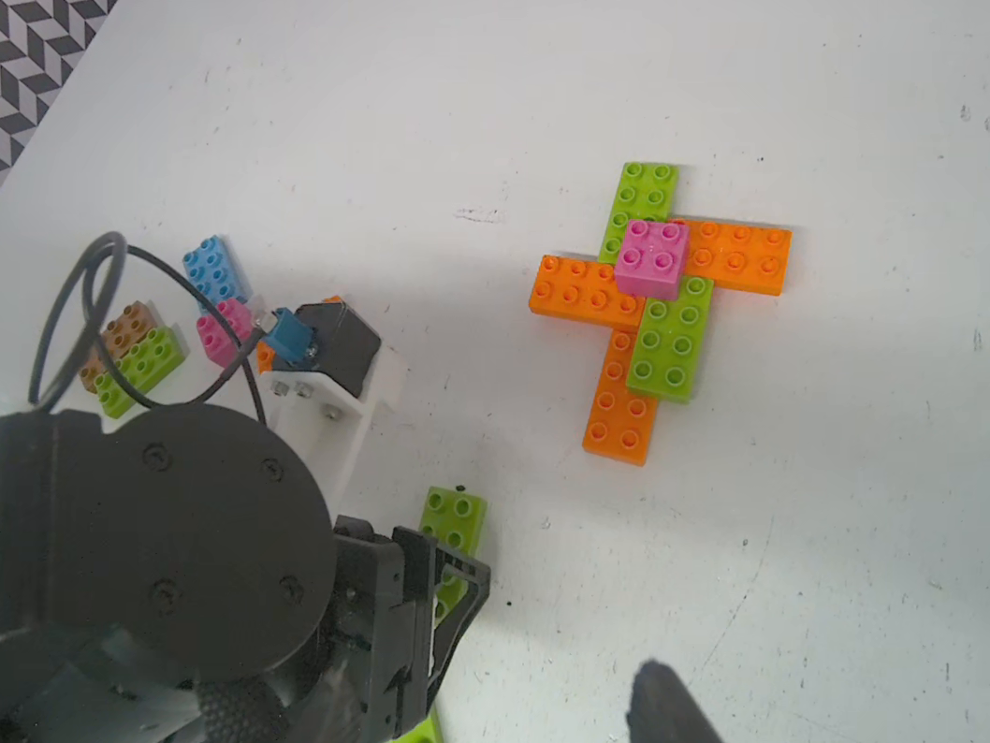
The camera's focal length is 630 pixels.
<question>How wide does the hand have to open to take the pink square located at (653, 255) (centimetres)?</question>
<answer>Measured across, the pink square located at (653, 255) comes to 3.2 centimetres.</answer>
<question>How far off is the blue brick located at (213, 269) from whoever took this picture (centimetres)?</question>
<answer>Measured from the camera, the blue brick located at (213, 269) is 43.8 centimetres away.</answer>
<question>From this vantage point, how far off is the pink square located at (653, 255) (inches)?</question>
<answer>The range from the camera to the pink square located at (653, 255) is 12.6 inches.</answer>
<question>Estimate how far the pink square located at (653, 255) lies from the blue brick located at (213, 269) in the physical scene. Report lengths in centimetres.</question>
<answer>The blue brick located at (213, 269) and the pink square located at (653, 255) sit about 28.9 centimetres from each other.</answer>
